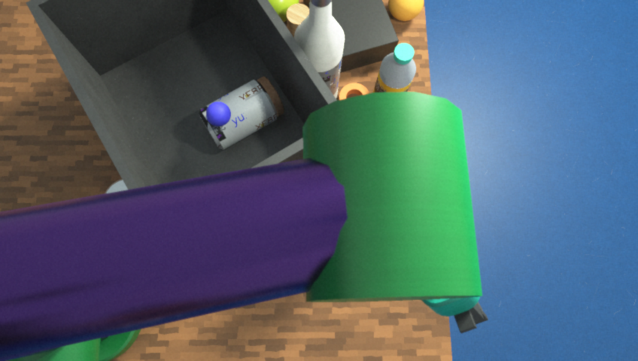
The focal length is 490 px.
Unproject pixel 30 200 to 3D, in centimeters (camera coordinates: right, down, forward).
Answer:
(-50.3, 3.5, 85.1)

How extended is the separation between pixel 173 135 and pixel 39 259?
65.3 centimetres

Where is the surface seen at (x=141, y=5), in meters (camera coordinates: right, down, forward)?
(-0.298, -0.293, 0.817)

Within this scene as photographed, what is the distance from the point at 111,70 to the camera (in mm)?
916

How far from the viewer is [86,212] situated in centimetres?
27.1

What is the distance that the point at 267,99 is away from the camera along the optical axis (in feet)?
2.707

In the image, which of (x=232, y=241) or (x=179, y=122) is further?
(x=179, y=122)

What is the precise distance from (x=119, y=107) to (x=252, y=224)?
0.724 meters

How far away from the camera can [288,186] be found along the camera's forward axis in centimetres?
28.5

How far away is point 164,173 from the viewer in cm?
86.6

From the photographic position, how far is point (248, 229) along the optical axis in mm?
271

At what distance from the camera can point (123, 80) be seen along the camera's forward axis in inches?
35.87

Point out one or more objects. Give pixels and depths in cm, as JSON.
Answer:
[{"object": "jar", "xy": [245, 112], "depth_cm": 81.8}, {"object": "bottle", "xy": [396, 71], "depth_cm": 77.7}, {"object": "ball", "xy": [218, 113], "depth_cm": 77.2}]

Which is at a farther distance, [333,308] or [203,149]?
[203,149]

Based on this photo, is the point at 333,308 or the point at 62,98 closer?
the point at 333,308

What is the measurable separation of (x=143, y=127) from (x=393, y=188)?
71.8cm

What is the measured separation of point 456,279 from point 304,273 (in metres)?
0.086

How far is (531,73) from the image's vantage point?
5.312 feet
